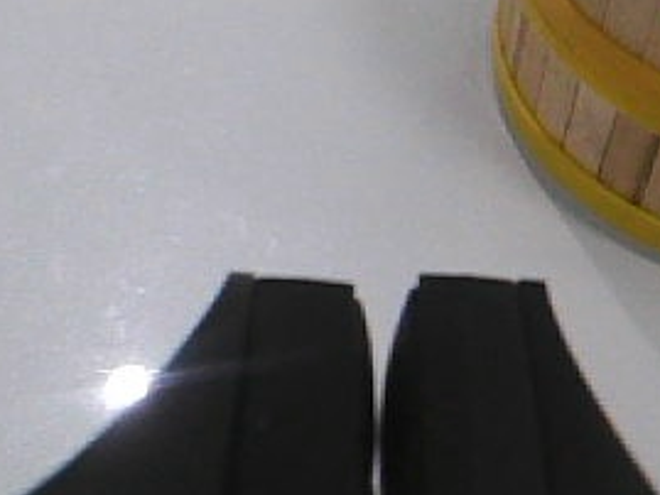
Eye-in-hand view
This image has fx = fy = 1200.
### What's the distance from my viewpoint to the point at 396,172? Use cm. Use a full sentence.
The camera sees the point at 396,172 at a depth of 44.3 cm.

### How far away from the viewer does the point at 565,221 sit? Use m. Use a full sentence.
The point at 565,221 is at a depth of 0.431 m.

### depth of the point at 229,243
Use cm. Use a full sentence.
The point at 229,243 is at a depth of 42.1 cm.

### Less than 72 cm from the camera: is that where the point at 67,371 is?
yep

